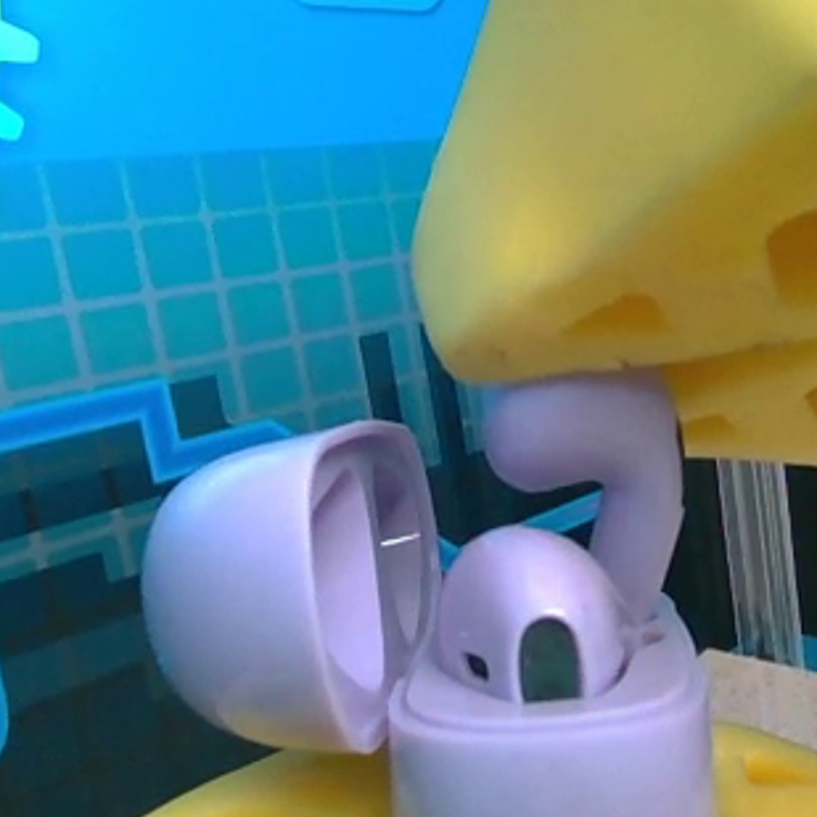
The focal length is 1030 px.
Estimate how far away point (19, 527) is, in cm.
45.5
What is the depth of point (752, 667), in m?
0.766
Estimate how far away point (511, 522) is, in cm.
66.1
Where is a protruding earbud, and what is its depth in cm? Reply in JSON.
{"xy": [532, 625], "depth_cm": 6.0}
